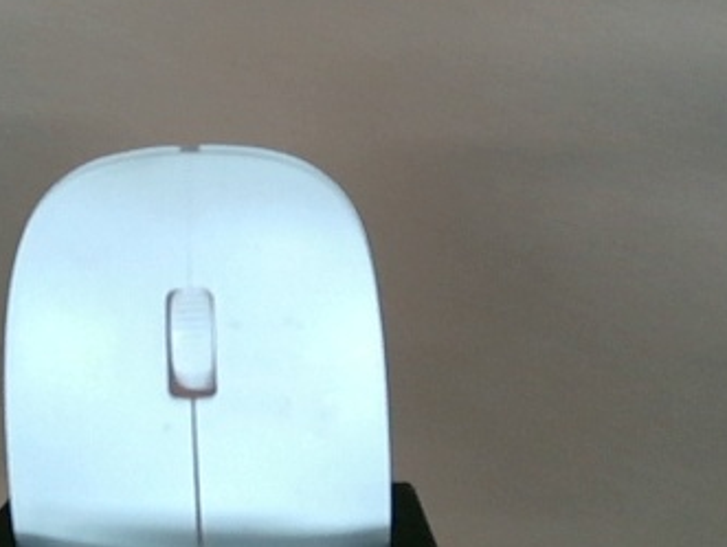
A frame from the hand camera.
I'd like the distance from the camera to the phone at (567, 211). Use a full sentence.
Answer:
There isn't a phone in this view.
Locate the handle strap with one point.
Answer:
This photo doesn't show any handle strap.
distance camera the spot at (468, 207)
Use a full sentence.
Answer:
Looking through the camera, the spot at (468, 207) is about 10.4 in away.
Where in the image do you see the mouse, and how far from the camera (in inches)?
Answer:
(198, 438), 5.2 in
